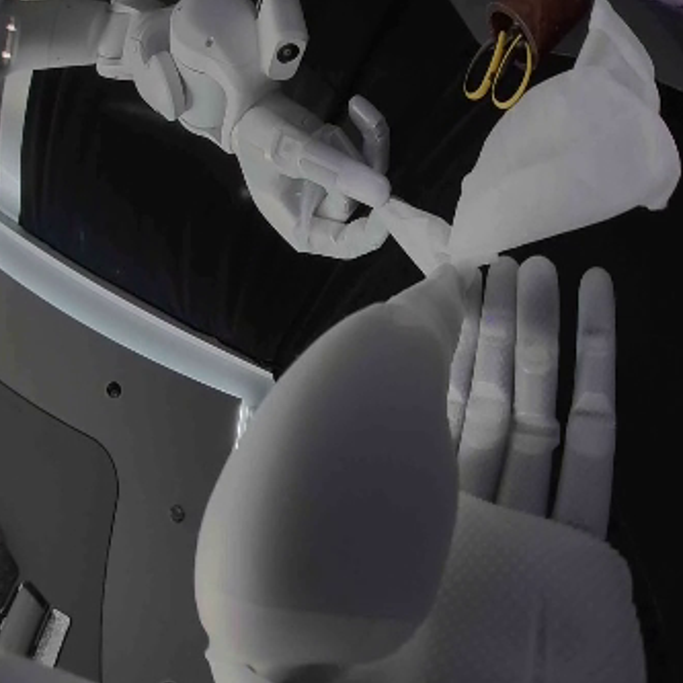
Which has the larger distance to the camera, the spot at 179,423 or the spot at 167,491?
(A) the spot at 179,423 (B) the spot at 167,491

A

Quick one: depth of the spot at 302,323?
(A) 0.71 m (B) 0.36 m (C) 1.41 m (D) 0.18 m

C

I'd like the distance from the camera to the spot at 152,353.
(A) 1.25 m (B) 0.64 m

A

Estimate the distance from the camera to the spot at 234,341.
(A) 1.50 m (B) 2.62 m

A

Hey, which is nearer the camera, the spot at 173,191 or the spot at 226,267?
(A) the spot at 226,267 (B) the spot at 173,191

B

